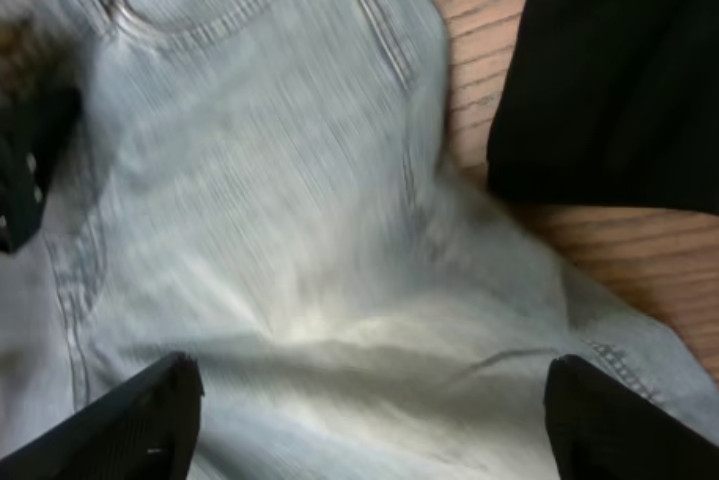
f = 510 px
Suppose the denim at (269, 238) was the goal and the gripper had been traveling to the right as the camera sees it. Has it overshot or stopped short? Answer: overshot
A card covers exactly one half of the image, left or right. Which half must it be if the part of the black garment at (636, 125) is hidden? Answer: right
